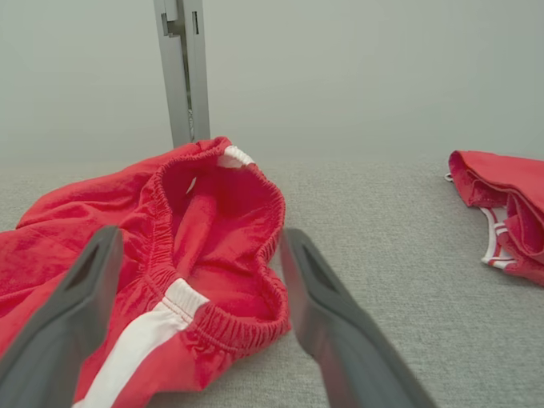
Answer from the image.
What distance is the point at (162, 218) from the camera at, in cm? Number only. 27.7
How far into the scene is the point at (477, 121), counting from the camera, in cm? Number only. 76.0
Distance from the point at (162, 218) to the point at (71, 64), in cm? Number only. 55.7
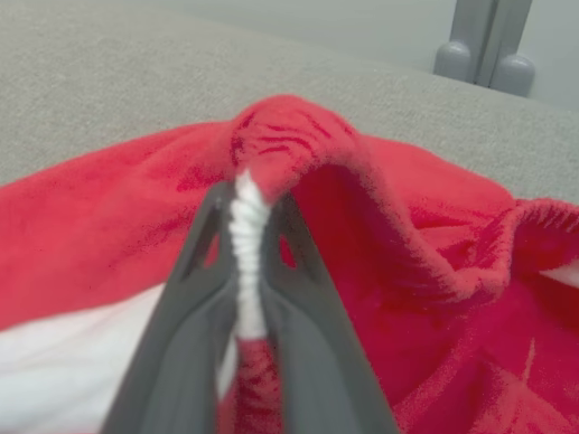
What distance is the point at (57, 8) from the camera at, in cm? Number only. 46.1
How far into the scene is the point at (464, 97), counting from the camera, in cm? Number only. 35.7
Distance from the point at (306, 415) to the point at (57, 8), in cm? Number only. 49.4
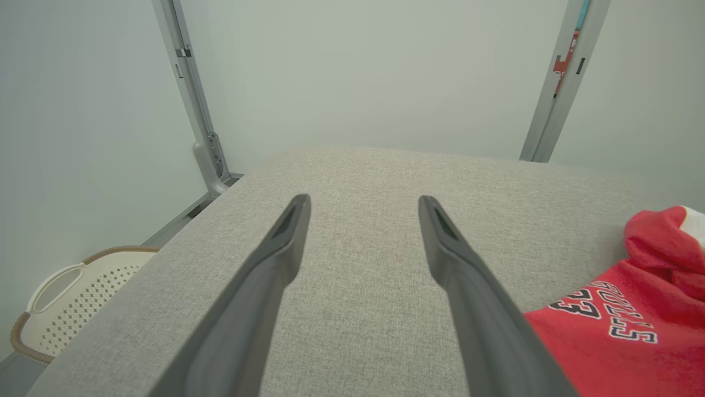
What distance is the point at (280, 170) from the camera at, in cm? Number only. 43.0
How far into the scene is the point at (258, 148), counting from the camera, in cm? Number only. 91.8
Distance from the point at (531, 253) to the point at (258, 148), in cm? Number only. 85.2
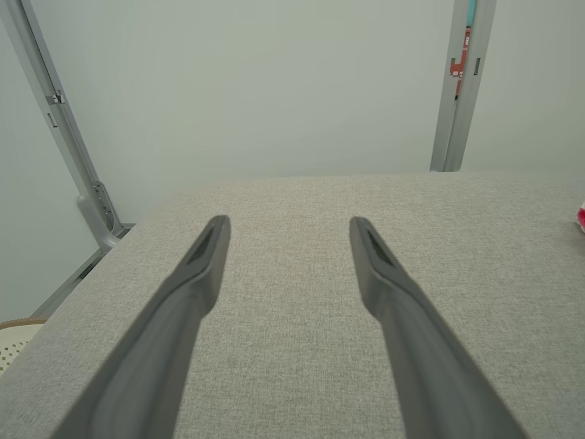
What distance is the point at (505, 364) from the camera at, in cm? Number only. 20.7
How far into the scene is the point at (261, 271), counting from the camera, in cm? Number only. 29.8
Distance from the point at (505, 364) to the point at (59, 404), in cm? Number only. 31.5
